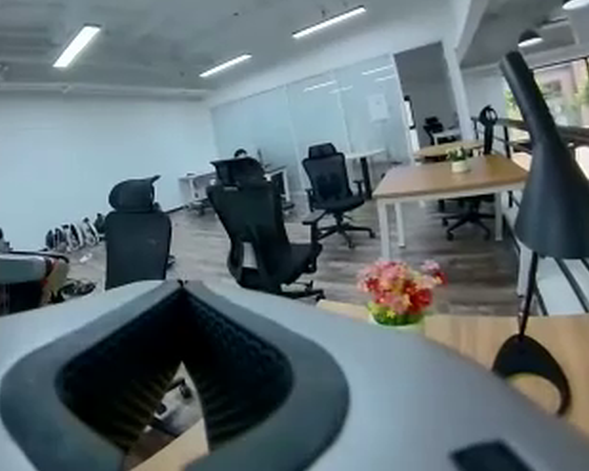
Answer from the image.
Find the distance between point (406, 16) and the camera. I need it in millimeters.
4302 millimeters
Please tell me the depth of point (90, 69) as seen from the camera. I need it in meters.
3.471 meters
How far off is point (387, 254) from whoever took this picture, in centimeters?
213.8 centimeters
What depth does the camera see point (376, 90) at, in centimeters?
497.1 centimeters
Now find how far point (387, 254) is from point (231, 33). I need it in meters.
5.638 meters
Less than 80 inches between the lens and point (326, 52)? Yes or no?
no
